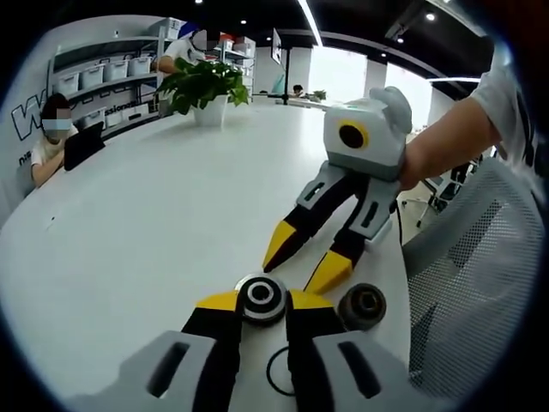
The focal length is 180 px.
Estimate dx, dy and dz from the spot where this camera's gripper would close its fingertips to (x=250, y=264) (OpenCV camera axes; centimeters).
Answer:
(-2.4, -0.4, 5.5)

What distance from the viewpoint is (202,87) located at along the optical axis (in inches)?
20.16

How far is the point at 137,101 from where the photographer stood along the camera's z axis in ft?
5.64

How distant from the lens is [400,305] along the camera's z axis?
131 millimetres

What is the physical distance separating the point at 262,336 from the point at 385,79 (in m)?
5.80

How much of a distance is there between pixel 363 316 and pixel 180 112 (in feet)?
2.51

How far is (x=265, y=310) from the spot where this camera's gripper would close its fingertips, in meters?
0.02

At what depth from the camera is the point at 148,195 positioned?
0.25m

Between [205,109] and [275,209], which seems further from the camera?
[205,109]

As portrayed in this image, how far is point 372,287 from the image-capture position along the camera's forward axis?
13.2cm

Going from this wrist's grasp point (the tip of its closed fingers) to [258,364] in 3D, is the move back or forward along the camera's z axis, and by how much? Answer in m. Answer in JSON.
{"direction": "back", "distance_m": 0.020}

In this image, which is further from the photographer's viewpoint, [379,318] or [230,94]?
[230,94]

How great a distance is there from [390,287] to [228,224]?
20.0 cm

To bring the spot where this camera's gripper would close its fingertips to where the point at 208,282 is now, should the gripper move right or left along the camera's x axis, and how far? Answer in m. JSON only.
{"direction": "left", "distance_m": 0.062}

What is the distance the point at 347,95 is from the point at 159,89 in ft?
16.57

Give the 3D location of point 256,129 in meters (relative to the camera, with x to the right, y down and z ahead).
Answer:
(-0.057, -0.287, 0.608)

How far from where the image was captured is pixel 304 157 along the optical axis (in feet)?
1.33

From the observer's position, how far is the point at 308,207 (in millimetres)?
168

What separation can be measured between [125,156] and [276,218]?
1.649 feet

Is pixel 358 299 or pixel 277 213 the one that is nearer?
pixel 358 299

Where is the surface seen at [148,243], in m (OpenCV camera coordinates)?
(-0.144, 0.040, 0.175)

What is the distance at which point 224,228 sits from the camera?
20.6 centimetres

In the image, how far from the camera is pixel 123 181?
0.28 m

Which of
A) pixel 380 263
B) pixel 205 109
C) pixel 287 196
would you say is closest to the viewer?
pixel 380 263

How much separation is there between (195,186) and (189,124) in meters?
0.59

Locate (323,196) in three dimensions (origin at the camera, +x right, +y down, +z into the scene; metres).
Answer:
(0.051, -0.012, 0.172)

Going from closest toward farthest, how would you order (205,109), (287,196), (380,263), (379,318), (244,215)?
(379,318), (380,263), (244,215), (287,196), (205,109)
